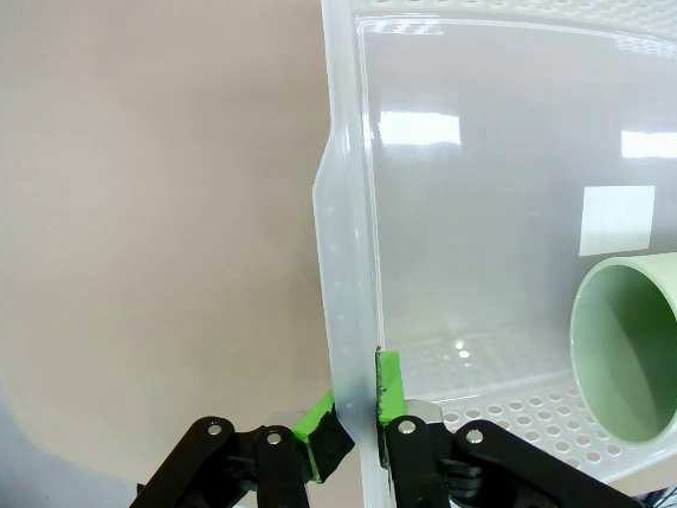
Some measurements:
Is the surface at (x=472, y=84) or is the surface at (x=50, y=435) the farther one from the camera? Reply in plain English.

Looking at the surface at (x=472, y=84) and the surface at (x=50, y=435), the one further back is the surface at (x=50, y=435).

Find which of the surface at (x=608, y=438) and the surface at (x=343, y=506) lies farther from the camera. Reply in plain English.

Of the surface at (x=608, y=438) and the surface at (x=343, y=506), the more distant from the viewpoint is the surface at (x=343, y=506).

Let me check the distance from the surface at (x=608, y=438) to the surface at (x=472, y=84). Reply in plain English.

The direct distance between the surface at (x=608, y=438) and the surface at (x=472, y=84) works out to 19.0 cm.

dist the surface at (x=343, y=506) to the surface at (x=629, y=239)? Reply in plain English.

The surface at (x=343, y=506) and the surface at (x=629, y=239) are 28.9 cm apart.

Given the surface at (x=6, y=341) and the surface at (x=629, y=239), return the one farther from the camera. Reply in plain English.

Depth comparison of the surface at (x=6, y=341) and the surface at (x=629, y=239): the farther is the surface at (x=6, y=341).

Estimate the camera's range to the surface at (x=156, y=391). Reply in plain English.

Relative to the camera, the surface at (x=156, y=391) sits at a depth of 29.4 cm.

